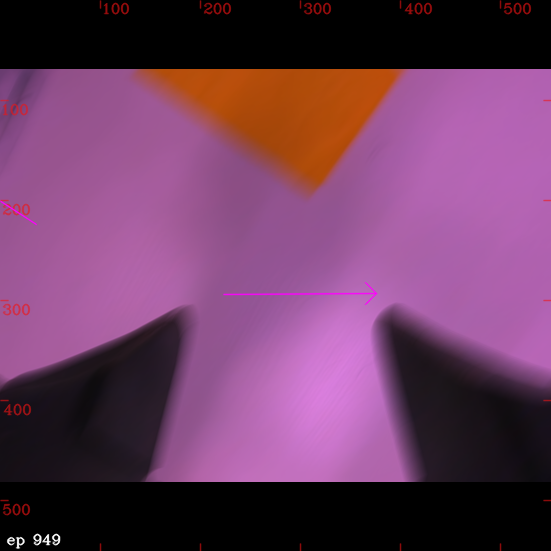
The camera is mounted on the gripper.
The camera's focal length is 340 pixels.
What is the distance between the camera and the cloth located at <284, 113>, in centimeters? 27.7 centimeters
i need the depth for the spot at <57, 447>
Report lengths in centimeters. 6.7 centimeters
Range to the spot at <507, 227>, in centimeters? 30.6 centimeters
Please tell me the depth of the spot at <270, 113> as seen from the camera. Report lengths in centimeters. 27.6 centimeters
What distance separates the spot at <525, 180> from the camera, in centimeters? 30.1 centimeters
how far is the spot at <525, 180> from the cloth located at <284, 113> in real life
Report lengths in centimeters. 22.6 centimeters
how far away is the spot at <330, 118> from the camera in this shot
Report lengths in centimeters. 28.0 centimeters
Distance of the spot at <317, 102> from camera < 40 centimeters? yes
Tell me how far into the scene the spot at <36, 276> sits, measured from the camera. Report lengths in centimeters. 28.1 centimeters
